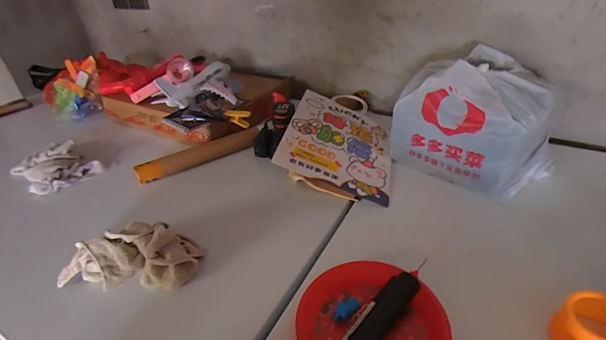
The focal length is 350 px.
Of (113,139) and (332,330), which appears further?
(113,139)

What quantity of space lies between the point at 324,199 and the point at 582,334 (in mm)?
373

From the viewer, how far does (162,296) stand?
0.458 meters

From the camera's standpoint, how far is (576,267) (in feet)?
1.705

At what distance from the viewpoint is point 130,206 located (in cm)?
67.6

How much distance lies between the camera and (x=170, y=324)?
42.3 centimetres

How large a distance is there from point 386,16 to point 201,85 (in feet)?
1.467

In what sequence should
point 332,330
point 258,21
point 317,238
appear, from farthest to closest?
point 258,21 → point 317,238 → point 332,330

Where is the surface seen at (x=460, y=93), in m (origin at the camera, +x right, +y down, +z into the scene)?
(0.238, -0.115, 0.525)

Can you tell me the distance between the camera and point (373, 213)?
22.46 inches

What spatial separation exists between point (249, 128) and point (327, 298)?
1.412ft

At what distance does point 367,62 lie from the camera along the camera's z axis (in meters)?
0.859

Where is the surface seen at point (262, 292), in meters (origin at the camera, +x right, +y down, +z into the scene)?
(-0.053, 0.160, 0.453)

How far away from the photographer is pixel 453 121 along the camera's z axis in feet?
1.777

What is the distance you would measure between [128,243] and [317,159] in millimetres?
321

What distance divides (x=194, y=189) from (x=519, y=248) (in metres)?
0.582

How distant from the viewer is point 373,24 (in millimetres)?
800

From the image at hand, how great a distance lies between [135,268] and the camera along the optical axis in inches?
18.07

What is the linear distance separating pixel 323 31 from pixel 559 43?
0.506m

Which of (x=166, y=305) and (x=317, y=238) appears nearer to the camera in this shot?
(x=166, y=305)

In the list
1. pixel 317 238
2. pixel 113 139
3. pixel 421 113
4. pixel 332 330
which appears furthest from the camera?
pixel 113 139

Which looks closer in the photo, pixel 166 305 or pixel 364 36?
pixel 166 305

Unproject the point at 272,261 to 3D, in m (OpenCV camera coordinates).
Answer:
(-0.043, 0.128, 0.487)
